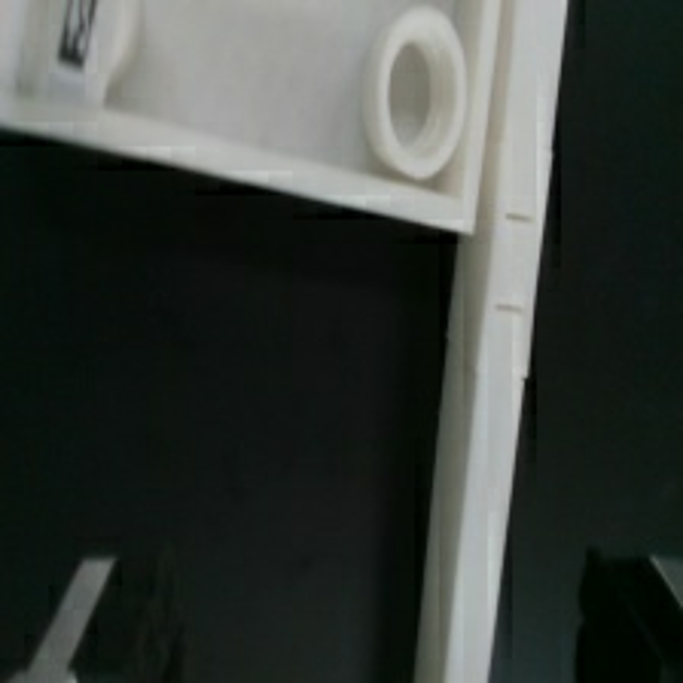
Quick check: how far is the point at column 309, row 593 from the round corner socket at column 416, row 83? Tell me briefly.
Just about 134 mm.

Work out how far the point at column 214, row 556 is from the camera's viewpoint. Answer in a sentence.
Its depth is about 209 mm.

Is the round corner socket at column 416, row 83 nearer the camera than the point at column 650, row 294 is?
yes

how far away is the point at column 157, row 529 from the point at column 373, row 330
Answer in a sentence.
The distance is about 103 mm.

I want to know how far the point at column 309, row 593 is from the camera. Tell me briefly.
Depth: 221 mm.

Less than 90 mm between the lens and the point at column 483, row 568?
no

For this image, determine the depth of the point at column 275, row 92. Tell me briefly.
Roughly 185 mm.

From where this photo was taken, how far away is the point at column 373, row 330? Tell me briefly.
Close to 209 mm.

